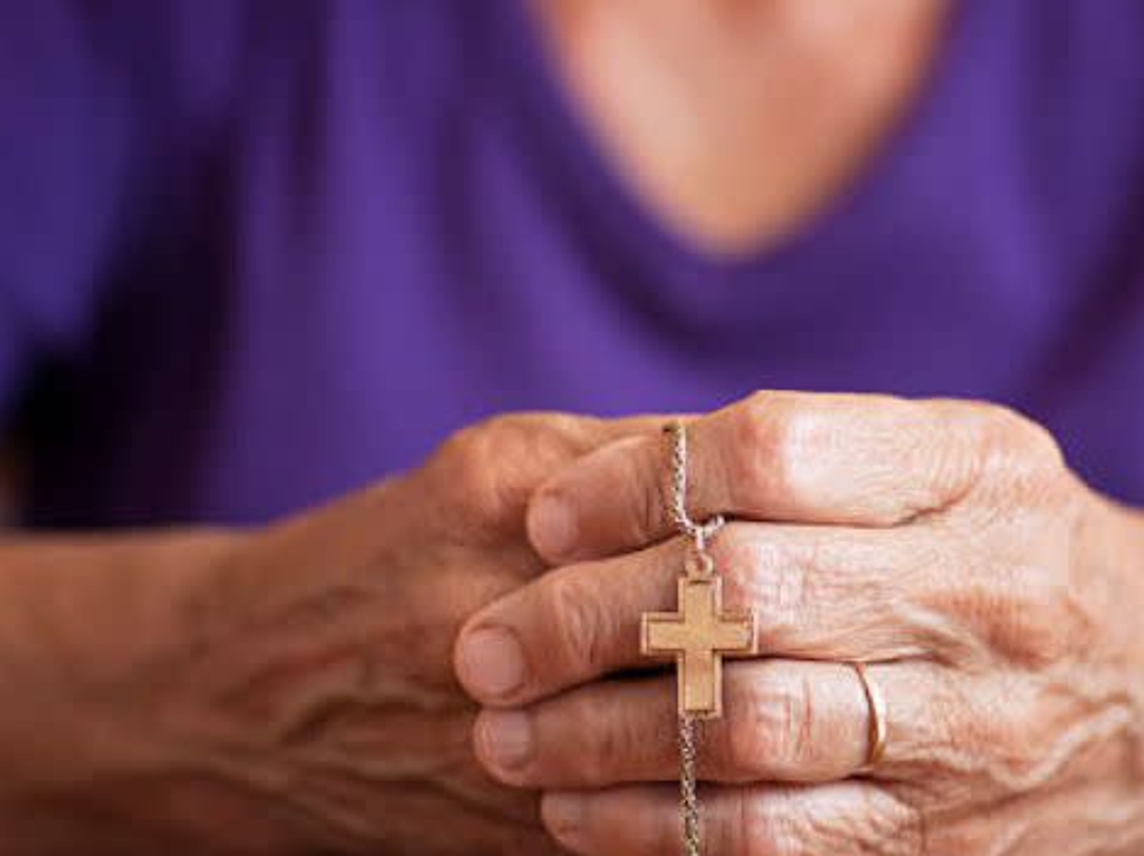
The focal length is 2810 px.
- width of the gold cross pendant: 1.8 cm
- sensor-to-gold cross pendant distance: 45.6 cm
